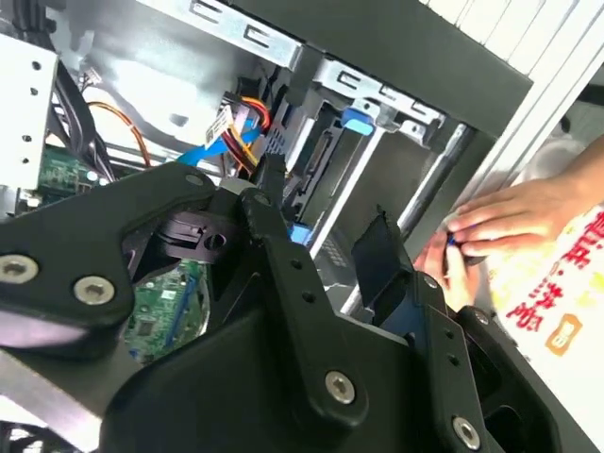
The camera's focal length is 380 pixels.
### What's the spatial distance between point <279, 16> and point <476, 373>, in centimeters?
I get 14.3 cm.

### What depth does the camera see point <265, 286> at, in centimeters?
8.4 cm.

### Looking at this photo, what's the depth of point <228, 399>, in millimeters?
Approximately 60 mm.

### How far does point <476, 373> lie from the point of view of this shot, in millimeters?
It's about 103 mm away.

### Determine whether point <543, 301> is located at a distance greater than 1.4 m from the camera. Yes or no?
No.

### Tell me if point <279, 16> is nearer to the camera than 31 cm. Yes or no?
Yes.

